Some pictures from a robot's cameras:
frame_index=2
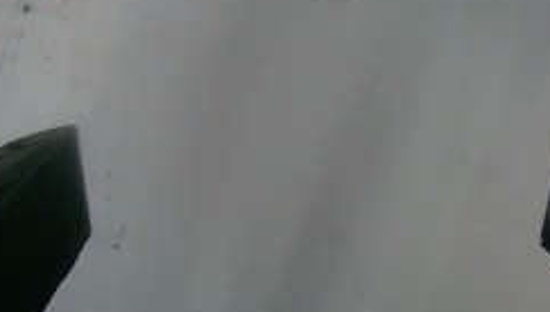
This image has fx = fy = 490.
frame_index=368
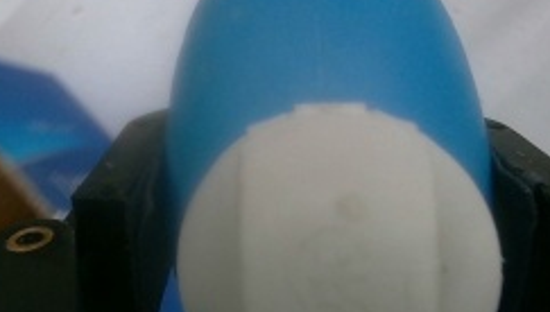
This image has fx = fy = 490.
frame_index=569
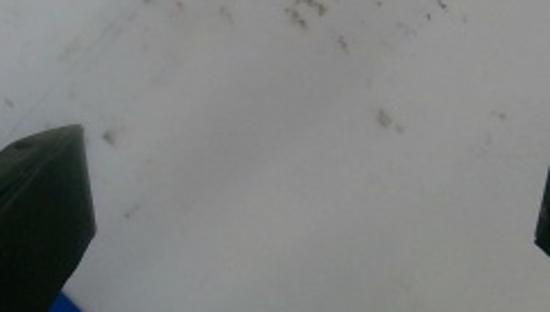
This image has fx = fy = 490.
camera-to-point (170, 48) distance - 25 cm
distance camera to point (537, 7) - 24 cm
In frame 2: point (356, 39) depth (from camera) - 21 cm
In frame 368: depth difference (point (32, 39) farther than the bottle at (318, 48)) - 34 cm
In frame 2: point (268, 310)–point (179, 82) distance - 10 cm
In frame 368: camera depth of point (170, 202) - 8 cm
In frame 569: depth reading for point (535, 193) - 26 cm
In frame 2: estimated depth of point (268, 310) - 21 cm
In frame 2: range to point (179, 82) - 21 cm
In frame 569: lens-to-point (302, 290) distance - 26 cm
